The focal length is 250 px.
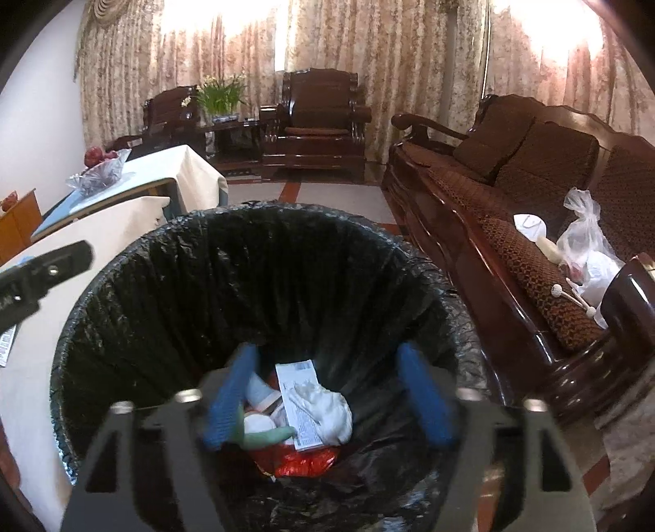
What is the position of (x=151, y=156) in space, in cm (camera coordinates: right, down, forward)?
(-77.5, -53.8, 79.9)

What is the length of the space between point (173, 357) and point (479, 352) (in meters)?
0.319

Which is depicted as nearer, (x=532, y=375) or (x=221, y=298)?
(x=221, y=298)

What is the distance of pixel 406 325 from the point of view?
0.692ft

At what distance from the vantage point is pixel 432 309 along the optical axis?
183 millimetres

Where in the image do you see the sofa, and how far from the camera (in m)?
(532,196), 0.808 m

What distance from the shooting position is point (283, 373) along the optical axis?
33.3 centimetres

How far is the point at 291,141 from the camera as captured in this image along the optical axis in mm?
1690

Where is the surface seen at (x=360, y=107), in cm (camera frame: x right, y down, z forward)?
(24.2, -128.6, 155.2)

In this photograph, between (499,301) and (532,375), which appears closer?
(532,375)

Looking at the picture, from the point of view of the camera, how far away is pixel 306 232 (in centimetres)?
27.7

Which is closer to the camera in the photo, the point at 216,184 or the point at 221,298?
the point at 221,298

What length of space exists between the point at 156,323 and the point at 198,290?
68mm

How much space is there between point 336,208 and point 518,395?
1.370 metres

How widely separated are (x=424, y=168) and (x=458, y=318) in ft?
3.772

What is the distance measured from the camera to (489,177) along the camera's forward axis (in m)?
1.115

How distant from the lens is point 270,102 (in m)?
2.080

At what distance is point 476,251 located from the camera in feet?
1.990
